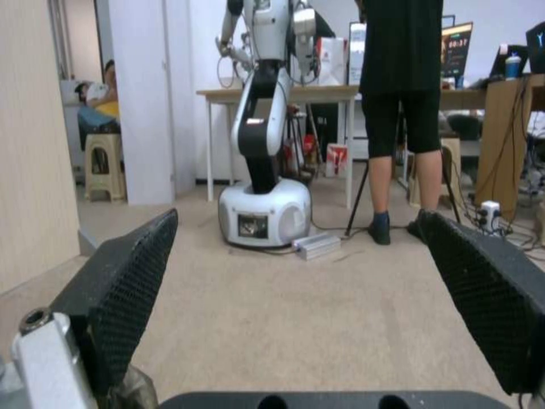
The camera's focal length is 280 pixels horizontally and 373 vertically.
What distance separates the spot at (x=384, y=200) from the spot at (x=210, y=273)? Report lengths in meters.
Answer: Around 0.910 meters.
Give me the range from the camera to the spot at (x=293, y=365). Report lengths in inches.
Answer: Its depth is about 29.6 inches.
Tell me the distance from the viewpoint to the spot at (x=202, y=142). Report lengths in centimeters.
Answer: Roughly 251.4 centimeters.
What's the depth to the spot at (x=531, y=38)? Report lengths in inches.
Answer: 70.7 inches, roughly.
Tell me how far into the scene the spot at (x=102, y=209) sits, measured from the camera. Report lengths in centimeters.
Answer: The depth is 200.7 centimeters.
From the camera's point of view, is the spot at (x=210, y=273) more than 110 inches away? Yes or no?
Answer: no
